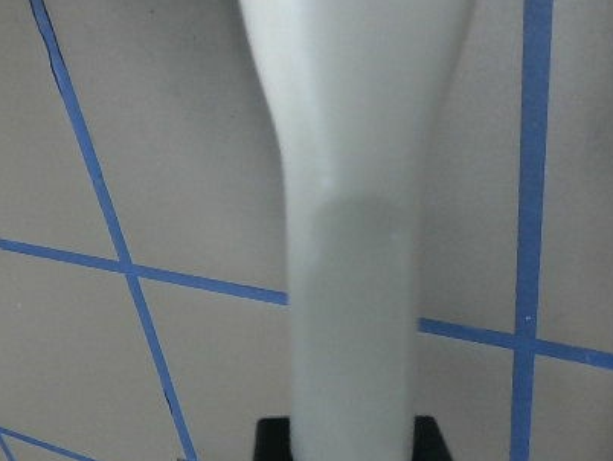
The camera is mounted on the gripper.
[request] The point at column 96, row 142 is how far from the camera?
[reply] 15.1 in.
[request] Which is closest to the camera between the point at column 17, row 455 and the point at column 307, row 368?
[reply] The point at column 307, row 368.
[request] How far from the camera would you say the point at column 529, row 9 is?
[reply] 9.8 in.
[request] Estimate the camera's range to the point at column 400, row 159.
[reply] 4.1 in.
